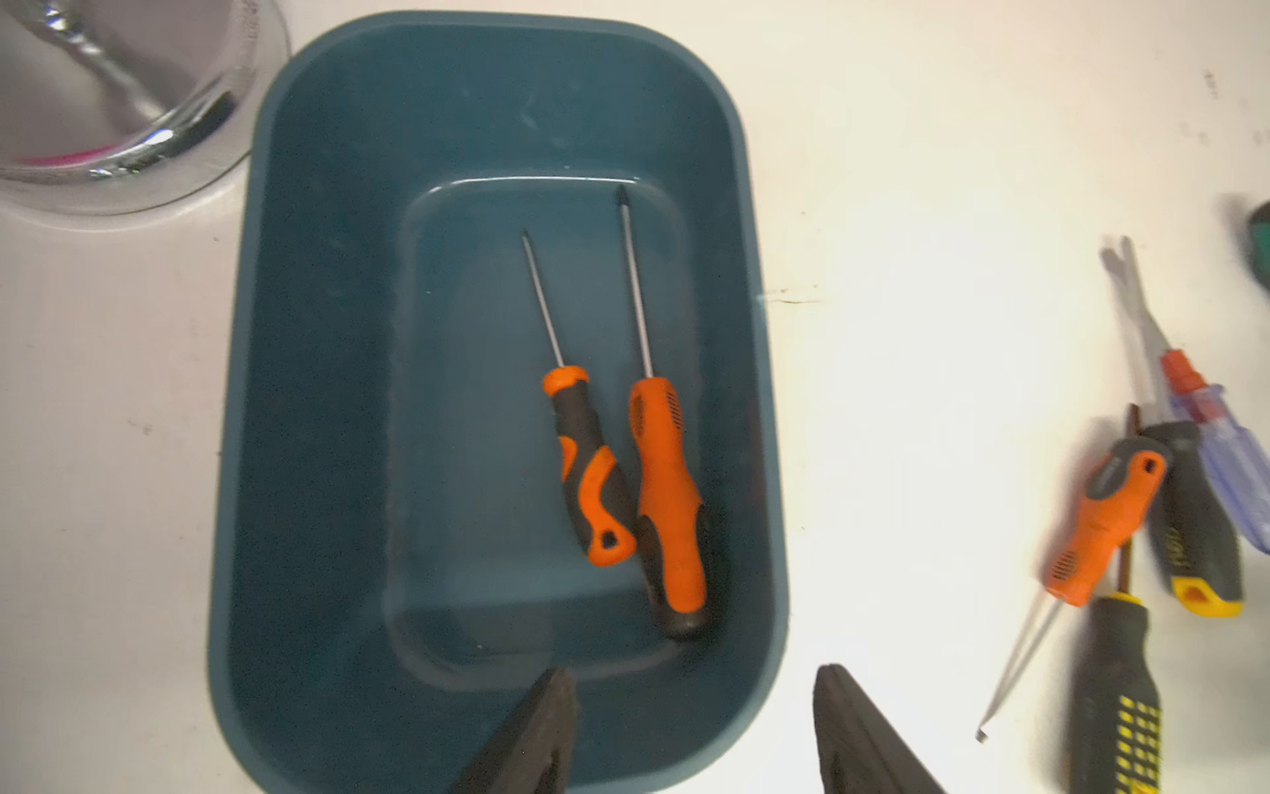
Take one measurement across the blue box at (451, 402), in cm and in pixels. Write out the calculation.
True size ≈ 17.1 cm
Endpoints: (226, 402), (774, 402)
Size in pixels = 774 − 226 = 548 px
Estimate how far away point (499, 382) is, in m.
0.204
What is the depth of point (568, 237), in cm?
21.9
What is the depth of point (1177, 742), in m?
0.211
